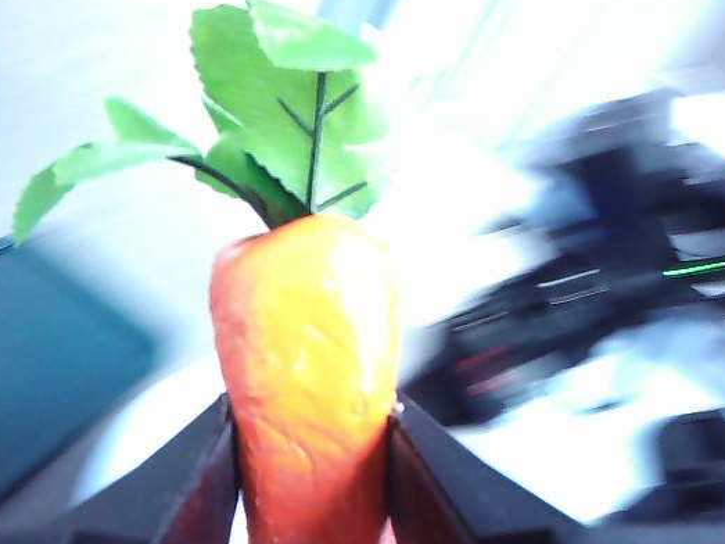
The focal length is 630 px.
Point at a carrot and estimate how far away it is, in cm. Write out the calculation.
Position in the image: (302, 293)
Opposite edges: (239, 429), (392, 407)
Size in pixels = sqrt((392 - 239)^2 + (429 - 407)^2) = 155 px
Physical size: about 2.7 cm
Distance = focal length * physical size / size in pixels = 630 * 2.7 / 155 = 11.0 cm
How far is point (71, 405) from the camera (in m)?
0.40
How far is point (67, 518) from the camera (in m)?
0.08
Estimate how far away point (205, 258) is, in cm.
56.2
